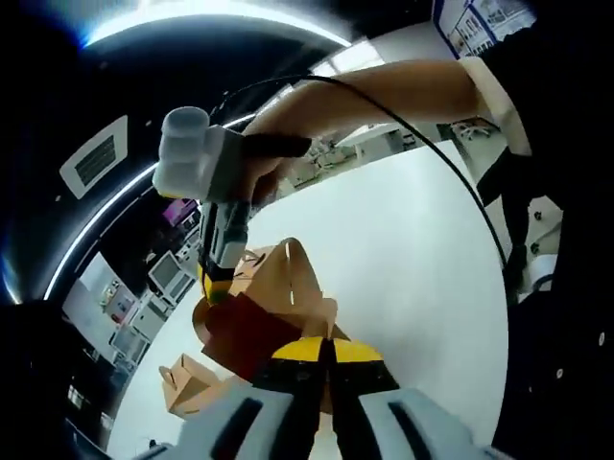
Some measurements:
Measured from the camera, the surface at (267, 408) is 4.7 cm away.
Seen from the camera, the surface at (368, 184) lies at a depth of 63.0 cm.
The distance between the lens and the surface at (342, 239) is 45.6 cm.
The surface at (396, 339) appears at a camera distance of 21.3 cm.
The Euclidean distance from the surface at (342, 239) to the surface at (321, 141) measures 455.0 cm.
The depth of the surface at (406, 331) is 21.5 cm.
